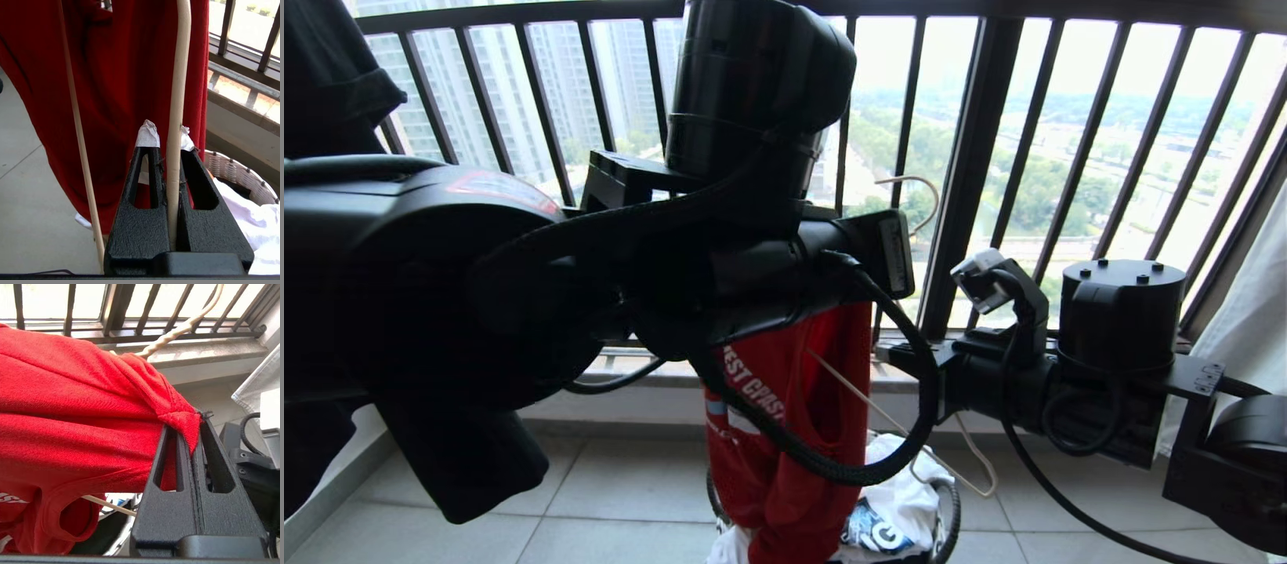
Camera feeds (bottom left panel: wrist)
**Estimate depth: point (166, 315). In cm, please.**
About 103 centimeters.

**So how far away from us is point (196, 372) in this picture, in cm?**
Around 119 centimeters.

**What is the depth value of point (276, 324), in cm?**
Somewhere near 120 centimeters.

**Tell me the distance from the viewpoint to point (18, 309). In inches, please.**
Estimated at 28 inches.

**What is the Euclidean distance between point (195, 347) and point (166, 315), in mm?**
The distance is about 189 millimeters.

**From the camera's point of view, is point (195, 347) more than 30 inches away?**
Yes

